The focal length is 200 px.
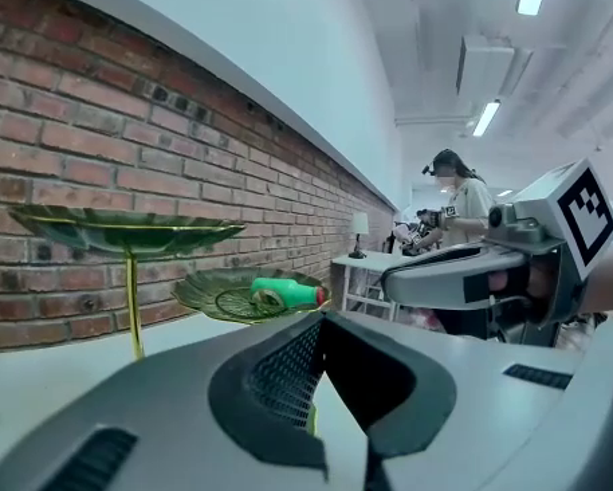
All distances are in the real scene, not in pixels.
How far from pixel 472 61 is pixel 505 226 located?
2.497 m

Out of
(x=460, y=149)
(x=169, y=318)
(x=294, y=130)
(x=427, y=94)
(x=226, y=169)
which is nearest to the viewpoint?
(x=169, y=318)

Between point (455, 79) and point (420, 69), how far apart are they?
619 mm

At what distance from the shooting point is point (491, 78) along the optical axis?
1221 mm

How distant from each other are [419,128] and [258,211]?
381.6 cm

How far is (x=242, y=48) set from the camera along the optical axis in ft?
1.293

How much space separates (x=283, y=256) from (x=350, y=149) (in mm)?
795

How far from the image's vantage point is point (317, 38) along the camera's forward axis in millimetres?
656

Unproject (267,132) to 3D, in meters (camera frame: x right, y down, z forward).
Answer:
(-0.166, -0.460, 0.746)

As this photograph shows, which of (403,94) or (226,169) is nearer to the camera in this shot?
(226,169)

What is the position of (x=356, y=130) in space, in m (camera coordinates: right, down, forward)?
(0.336, -0.783, 1.221)

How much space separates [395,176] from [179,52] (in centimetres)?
319.5

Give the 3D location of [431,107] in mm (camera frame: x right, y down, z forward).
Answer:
(2074, -2247, 2533)

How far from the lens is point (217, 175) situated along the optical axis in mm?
605

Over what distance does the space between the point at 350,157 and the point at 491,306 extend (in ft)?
4.113

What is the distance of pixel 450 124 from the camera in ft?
8.359

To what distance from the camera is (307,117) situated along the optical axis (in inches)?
28.59

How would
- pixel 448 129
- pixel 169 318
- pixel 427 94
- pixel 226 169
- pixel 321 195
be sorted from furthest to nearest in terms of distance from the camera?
pixel 448 129, pixel 427 94, pixel 321 195, pixel 226 169, pixel 169 318

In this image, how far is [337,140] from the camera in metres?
0.992

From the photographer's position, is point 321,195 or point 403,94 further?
point 403,94

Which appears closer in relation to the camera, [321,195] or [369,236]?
[321,195]

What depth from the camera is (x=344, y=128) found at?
1.042 metres

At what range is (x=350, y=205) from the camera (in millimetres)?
1723
